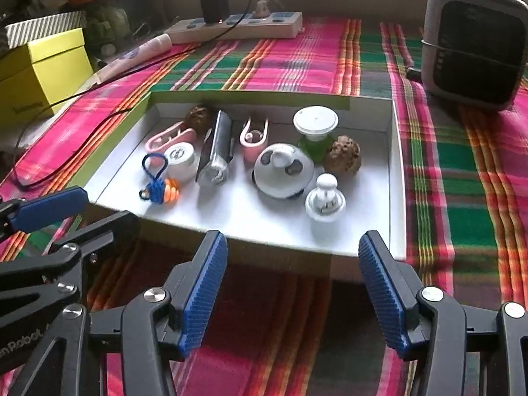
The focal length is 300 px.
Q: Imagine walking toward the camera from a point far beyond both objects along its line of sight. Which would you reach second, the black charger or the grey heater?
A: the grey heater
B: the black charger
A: A
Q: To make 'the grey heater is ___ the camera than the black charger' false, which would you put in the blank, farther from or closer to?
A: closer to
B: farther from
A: B
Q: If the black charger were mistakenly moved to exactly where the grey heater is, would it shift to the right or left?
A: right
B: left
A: A
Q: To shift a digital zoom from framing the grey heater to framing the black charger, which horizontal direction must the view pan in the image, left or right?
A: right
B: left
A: B
